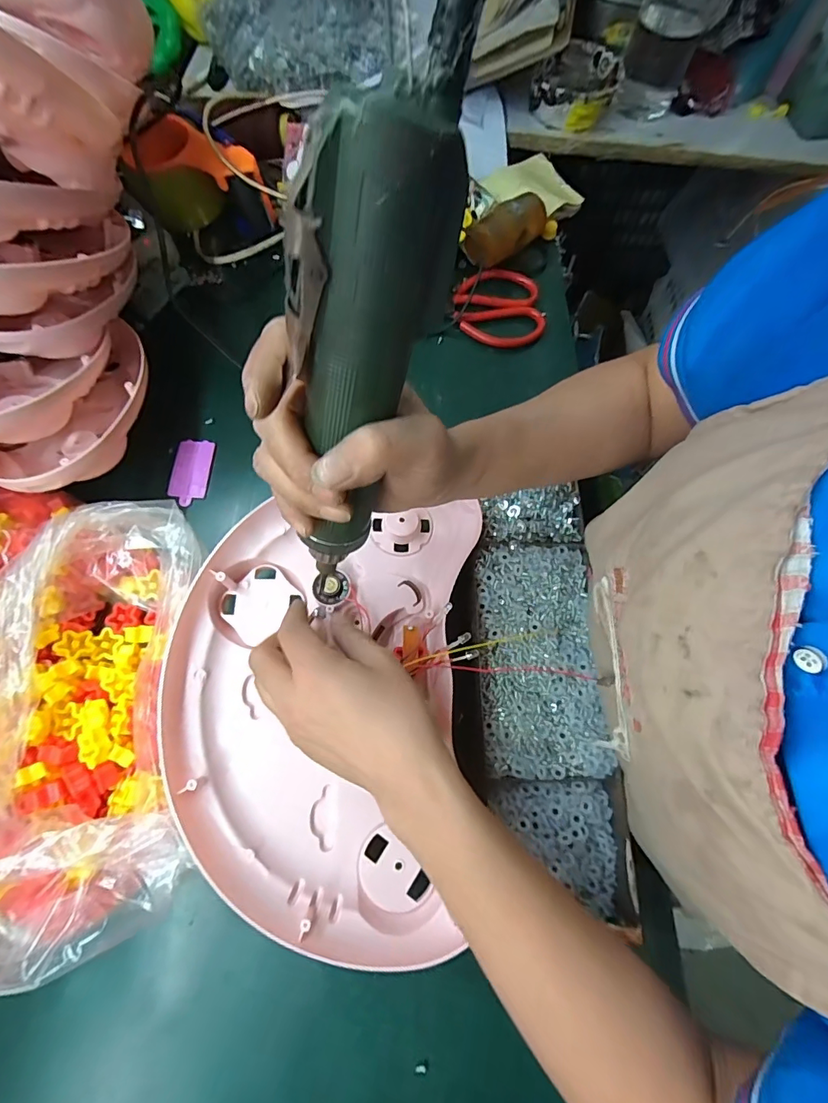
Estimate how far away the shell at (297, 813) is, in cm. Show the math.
Opposite edges: (389, 514), (371, 973)
Actual size across the view ≈ 33.9 cm
Size in the image = √((389 − 371)² + (973 − 514)²) = 459 px
Focal length ≈ 460 px
Distance from the camera = focal length × actual size ÷ size in the image = 460 × 33.9 ÷ 459 = 34.0 cm
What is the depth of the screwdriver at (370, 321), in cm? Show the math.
Opposite edges: (400, 90), (319, 569)
Actual size across the view ≈ 20.4 cm
Size in the image = √((400 − 319)² + (569 − 90)²) = 486 px
Distance from the camera = focal length × actual size ÷ size in the image = 460 × 20.4 ÷ 486 = 19.3 cm
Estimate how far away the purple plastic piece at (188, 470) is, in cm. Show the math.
Opposite edges: (198, 440), (183, 507)
Actual size across the view ≈ 6.6 cm
Size in the image = √((198 − 183)² + (507 − 440)²) = 69 px
Distance from the camera = focal length × actual size ÷ size in the image = 460 × 6.6 ÷ 69 = 44.0 cm
